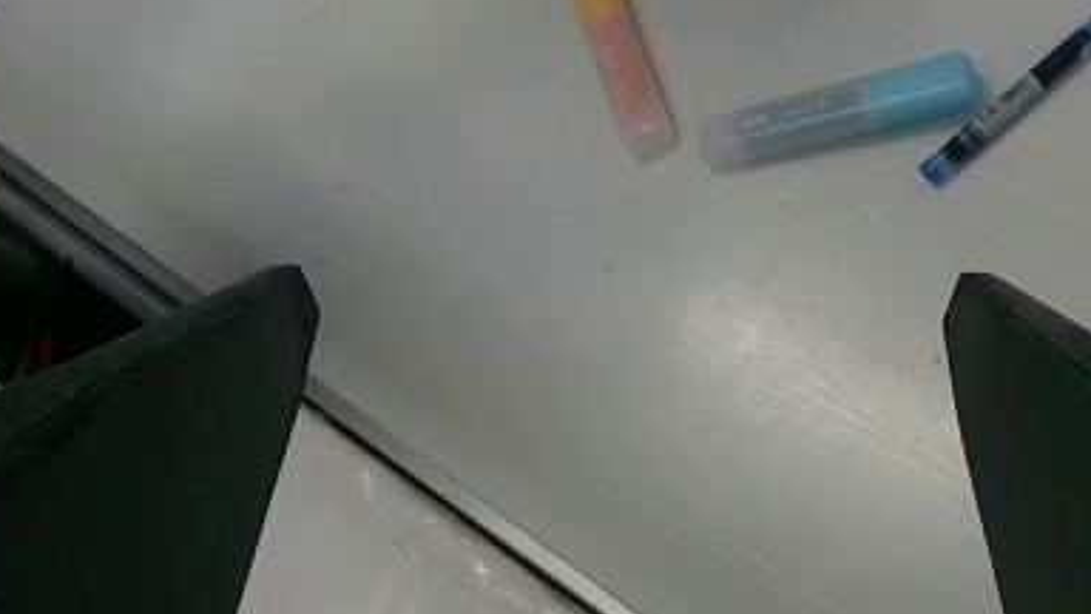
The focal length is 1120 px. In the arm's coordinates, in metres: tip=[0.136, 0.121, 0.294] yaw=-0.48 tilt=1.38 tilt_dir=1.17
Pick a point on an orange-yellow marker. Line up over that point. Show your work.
Orange-yellow marker: pixel (626, 72)
Spot straight below the gripper: (975, 568)
Offset right in the picture ~ -0.128 m
Offset up in the picture ~ 0.220 m
Picture right, in the arm's axes = (cos(yaw), sin(yaw)) = (cos(-0.48), sin(-0.48)) = (0.887, -0.462)
Picture up, in the arm's axes = (-sin(yaw), cos(yaw)) = (0.462, 0.887)
Move = offset right * picture right + offset up * picture up = -0.128 * (0.887, -0.462) + 0.220 * (0.462, 0.887) = (-0.012, 0.254) m
New position = tip + move = (0.136, 0.121) + (-0.012, 0.254) = (0.124, 0.375) m
Distance to move = sqrt((-0.012)**2 + 0.254**2) = 0.254 m
Lined up before moving (within 0.02 m)? 0.254 >= 0.02, so no
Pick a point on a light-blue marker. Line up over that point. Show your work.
Light-blue marker: pixel (890, 100)
Spot straight below the gripper: (975, 568)
Offset right in the picture ~ -0.010 m
Offset up in the picture ~ 0.177 m
Picture right, in the arm's axes = (cos(yaw), sin(yaw)) = (cos(-0.48), sin(-0.48)) = (0.887, -0.462)
Picture up, in the arm's axes = (-sin(yaw), cos(yaw)) = (0.462, 0.887)
Move = offset right * picture right + offset up * picture up = -0.010 * (0.887, -0.462) + 0.177 * (0.462, 0.887) = (0.073, 0.162) m
New position = tip + move = (0.136, 0.121) + (0.073, 0.162) = (0.209, 0.283) m
Distance to move = sqrt(0.073**2 + 0.162**2) = 0.178 m
Lined up before moving (within 0.02 m)? 0.178 >= 0.02, so no
